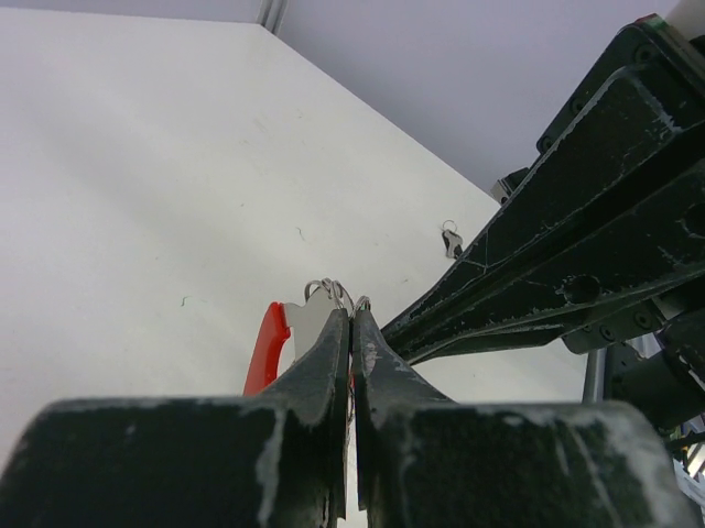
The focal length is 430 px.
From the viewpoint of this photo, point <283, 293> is 34 centimeters away.
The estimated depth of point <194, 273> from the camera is 31 centimeters.
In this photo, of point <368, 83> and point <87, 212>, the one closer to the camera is point <87, 212>.
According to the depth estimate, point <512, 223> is 13 centimeters from the camera.
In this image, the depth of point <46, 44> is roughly 42 centimeters.
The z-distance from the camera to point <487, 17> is 63 centimeters.
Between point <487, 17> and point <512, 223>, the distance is 63 centimeters.
